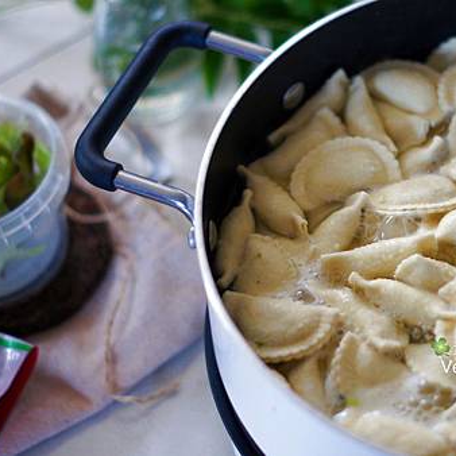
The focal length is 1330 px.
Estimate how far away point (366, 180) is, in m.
0.650
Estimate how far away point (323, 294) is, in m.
0.601
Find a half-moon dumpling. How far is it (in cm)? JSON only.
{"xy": [375, 257], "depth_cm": 61.3}
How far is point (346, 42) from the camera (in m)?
0.686
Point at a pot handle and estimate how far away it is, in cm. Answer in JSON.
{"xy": [130, 96], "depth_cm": 61.9}
